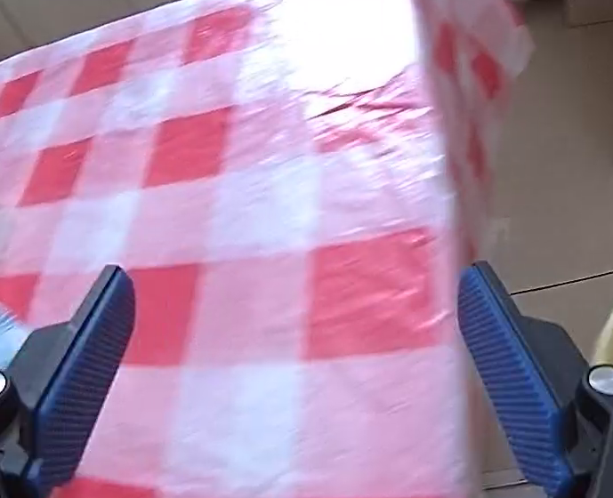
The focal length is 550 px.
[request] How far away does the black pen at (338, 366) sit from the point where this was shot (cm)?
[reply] I don't see a black pen.
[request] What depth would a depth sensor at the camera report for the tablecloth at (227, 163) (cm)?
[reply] approx. 30.1 centimetres
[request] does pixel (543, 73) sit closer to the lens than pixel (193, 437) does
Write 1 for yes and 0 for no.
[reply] 0
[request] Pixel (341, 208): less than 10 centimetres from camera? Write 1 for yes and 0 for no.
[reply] 0
